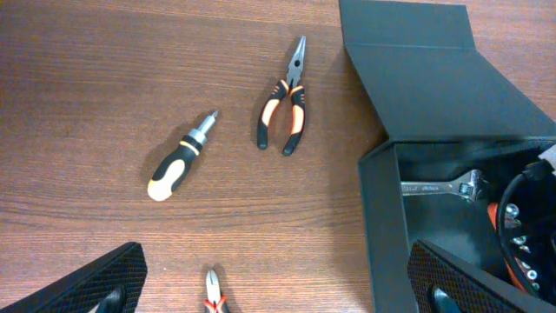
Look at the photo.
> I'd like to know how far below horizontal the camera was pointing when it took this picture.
74 deg
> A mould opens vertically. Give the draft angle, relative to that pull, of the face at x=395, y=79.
63 deg
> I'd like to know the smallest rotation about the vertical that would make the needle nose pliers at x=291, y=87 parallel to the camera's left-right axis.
73 deg
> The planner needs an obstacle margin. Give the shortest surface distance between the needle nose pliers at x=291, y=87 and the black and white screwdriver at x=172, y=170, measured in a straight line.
4.6 cm
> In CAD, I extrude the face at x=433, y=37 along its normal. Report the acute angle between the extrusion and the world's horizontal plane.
90 deg
